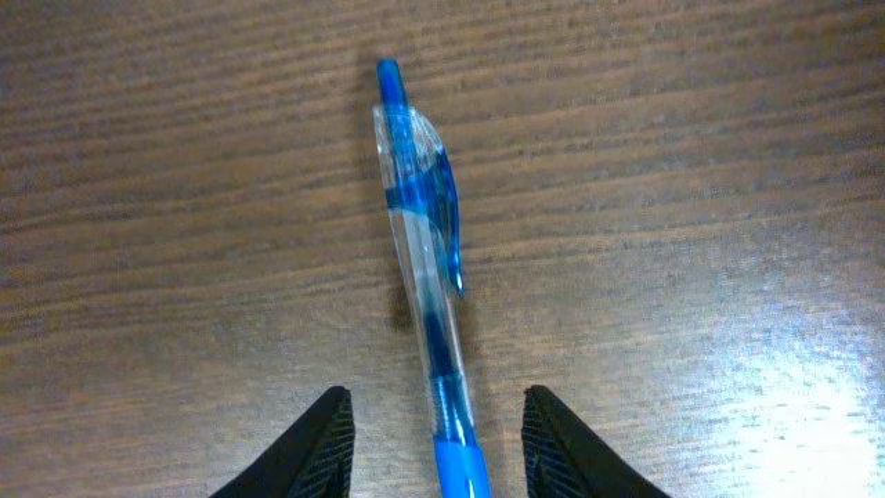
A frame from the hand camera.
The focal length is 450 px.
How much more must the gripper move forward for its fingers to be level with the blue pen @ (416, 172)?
around 0.029 m
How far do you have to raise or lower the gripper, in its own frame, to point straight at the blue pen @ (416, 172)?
up: 0.043 m
